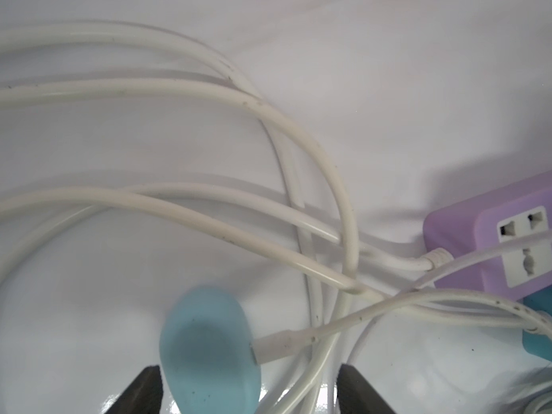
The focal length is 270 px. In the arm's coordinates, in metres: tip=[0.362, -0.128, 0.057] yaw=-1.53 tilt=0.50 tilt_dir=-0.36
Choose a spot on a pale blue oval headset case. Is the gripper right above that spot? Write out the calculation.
Pale blue oval headset case: at (211, 362)
Going straight down, the gripper lands at: (242, 358)
Error right in the picture ≈ -0.013 m
Error up in the picture ≈ 0.000 m
Picture right, in the arm's axes = (cos(yaw), sin(yaw)) = (cos(-1.53), sin(-1.53)) = (0.041, -0.999)
Picture up, in the arm's axes = (-sin(yaw), cos(yaw)) = (0.999, 0.041)
Move = error right × picture right + error up × picture up = -0.013 × (0.041, -0.999) + 0.000 × (0.999, 0.041) = (-0.001, 0.013) m
Target = tip + move = (0.362, -0.128) + (-0.001, 0.013) = (0.361, -0.115) m
Distance to move = √((-0.001)² + 0.013²) = 0.013 m
Lined up (within 0.02 m)? 0.013 < 0.02, so yes
